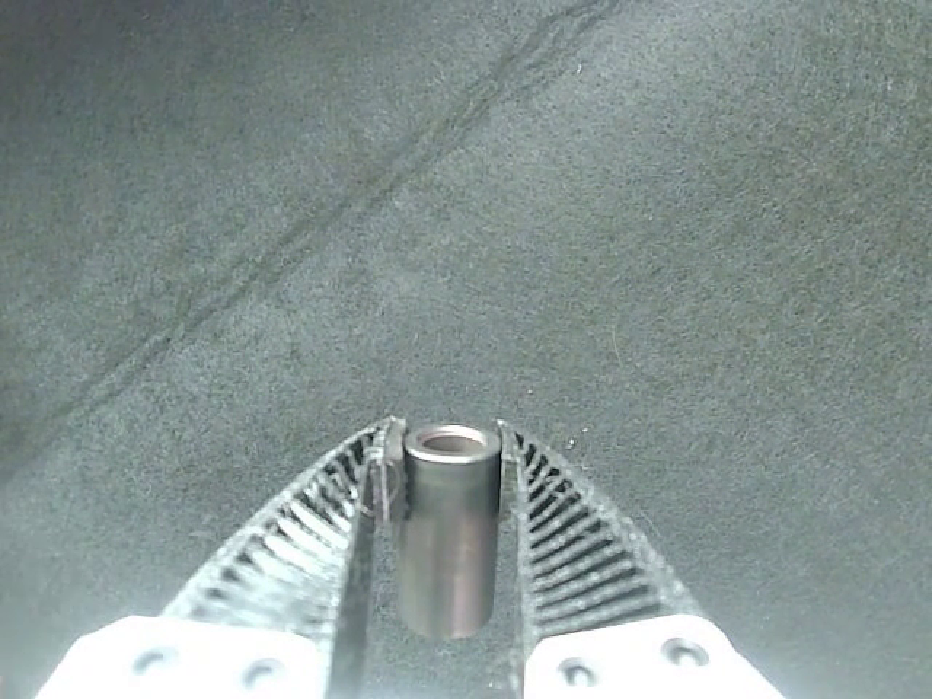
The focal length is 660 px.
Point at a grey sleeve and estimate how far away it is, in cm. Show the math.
Location: (447, 539)
Edge pixels: (439, 638), (450, 426)
Size in pixels = √((450 − 439)² + (638 − 426)²) = 212 px
Real size ≈ 4.0 cm
Distance = focal length × real size ÷ size in pixels = 660 × 4.0 ÷ 212 = 12.5 cm
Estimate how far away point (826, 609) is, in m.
0.18
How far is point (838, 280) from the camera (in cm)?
19.0
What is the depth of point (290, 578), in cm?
9.0
